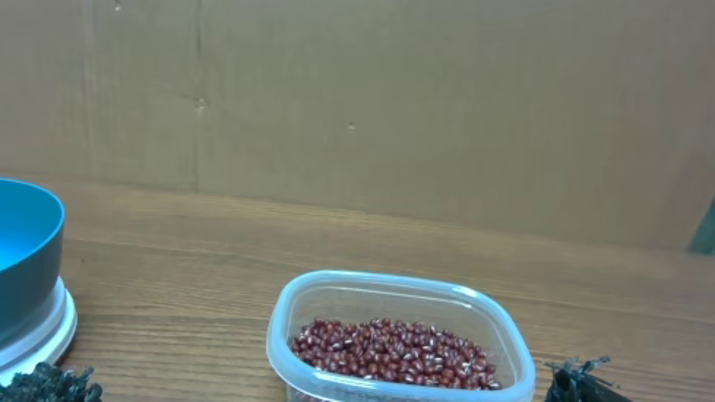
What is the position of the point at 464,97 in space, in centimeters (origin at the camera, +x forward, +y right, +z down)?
(57.7, 12.4, -12.2)

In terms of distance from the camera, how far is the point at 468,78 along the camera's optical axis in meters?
0.569

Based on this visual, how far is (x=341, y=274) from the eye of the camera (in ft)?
1.115

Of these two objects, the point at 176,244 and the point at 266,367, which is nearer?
the point at 266,367

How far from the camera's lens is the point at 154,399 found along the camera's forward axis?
0.299m

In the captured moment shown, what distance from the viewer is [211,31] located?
54.4cm

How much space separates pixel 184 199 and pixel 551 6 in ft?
1.578

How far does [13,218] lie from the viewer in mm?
342

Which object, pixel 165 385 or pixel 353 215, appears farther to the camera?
pixel 353 215

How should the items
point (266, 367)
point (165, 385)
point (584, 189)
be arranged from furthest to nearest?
1. point (584, 189)
2. point (266, 367)
3. point (165, 385)

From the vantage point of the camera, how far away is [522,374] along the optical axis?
271 mm

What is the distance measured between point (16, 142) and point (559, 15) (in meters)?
0.681

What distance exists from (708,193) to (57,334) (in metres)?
0.725

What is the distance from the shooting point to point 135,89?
56.7cm

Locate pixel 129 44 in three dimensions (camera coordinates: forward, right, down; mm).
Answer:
(548, -271, -186)

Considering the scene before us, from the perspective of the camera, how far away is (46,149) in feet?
1.947

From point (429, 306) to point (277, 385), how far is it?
0.123 meters

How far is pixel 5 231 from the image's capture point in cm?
34.3

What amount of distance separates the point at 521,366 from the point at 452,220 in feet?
1.196

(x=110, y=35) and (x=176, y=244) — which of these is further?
(x=110, y=35)

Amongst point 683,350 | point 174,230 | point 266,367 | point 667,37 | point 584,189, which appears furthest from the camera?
point 584,189

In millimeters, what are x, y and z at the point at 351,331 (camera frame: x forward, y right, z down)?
(330, -5, 92)

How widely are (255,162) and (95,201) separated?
0.655 ft
